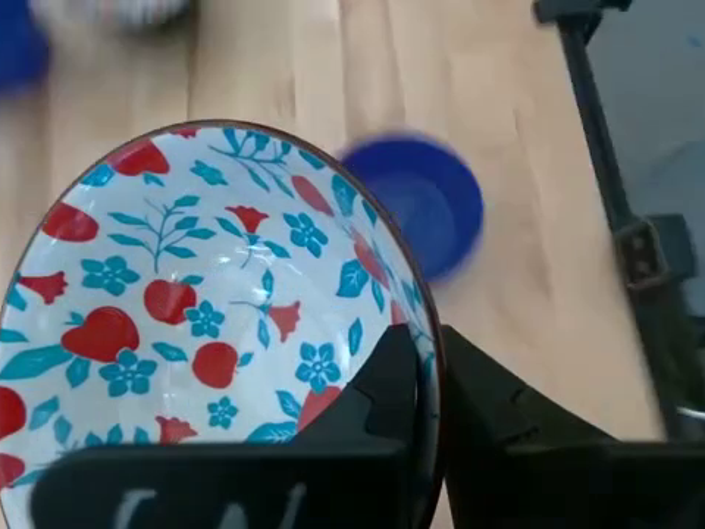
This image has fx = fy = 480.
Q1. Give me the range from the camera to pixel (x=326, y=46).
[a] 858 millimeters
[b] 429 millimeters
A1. b

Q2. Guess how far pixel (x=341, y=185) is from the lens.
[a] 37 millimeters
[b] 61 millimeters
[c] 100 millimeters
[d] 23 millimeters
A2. c

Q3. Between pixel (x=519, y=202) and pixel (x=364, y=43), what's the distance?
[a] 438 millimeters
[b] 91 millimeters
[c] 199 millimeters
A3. c

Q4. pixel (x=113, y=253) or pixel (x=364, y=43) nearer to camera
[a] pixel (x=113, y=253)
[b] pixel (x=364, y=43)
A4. a

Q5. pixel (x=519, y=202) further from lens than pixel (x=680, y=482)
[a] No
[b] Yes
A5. b

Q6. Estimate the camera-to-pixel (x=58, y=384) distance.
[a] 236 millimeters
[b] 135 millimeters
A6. b

